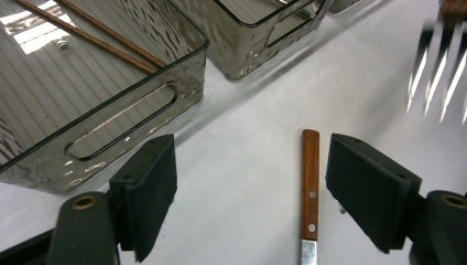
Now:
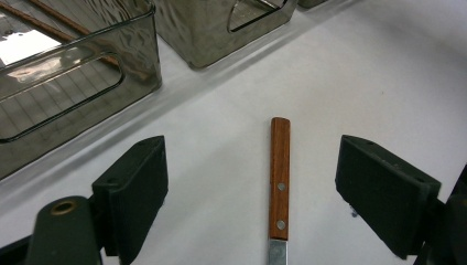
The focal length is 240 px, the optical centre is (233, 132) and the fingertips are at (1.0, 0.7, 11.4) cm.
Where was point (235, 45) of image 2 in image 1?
[268, 56]
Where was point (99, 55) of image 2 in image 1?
[161, 86]
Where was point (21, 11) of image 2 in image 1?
[72, 25]
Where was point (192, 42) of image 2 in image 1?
[232, 59]
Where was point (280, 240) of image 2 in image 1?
[310, 240]
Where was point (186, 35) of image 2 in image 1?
[227, 53]
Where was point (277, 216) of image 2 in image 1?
[308, 220]
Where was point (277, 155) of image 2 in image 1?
[308, 165]
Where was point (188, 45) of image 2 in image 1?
[228, 61]
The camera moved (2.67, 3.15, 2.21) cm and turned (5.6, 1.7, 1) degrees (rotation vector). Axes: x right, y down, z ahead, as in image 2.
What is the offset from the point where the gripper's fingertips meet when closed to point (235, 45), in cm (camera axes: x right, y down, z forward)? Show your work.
Same point in image 1: (268, 56)
Lens distortion: small
With the camera's turn undone = (268, 56) rotated by (-5.6, -1.7, -1) degrees = (259, 81)
Disparity in y = 81 - 45 = 36 px
Pixels from centre = 81 - 132 = -51 px
Depth = (focal length · move down - pixels from centre · move ahead) / disparity = (240 · 3.15 - (-51) · 2.21) / 36 = (756 - (-112.71)) / 36 = 868.71 / 36 = 24.1 cm
Right of the camera = (x - centre x) · depth / focal length = (235 - 233) · 24.1 / 240 = 0.2 cm
Down from the camera = (y - centre y) · depth / focal length = (45 - 132) · 24.1 / 240 = -8.7 cm
Offset = (right, down, depth) - fingertips = (0.2, -8.7, 24.1) - (1.0, 0.7, 11.4) = (-0.8, -9.4, 12.7) cm
Between the fingers? no
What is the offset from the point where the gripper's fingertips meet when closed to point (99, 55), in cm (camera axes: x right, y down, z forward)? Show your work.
Same point in image 1: (161, 86)
Lens distortion: small
With the camera's turn undone = (161, 86) rotated by (-5.6, -1.7, -1) degrees = (154, 111)
Disparity in y = 111 - 55 = 56 px
Pixels from centre = 111 - 132 = -21 px
Depth = (focal length · move down - pixels from centre · move ahead) / disparity = (240 · 3.15 - (-21) · 2.21) / 56 = (756 - (-46.41)) / 56 = 802.41 / 56 = 14.3 cm
Right of the camera = (x - centre x) · depth / focal length = (99 - 233) · 14.3 / 240 = -8.0 cm
Down from the camera = (y - centre y) · depth / focal length = (55 - 132) · 14.3 / 240 = -4.6 cm
Offset = (right, down, depth) - fingertips = (-8.0, -4.6, 14.3) - (1.0, 0.7, 11.4) = (-9.0, -5.3, 2.9) cm
Between the fingers? no
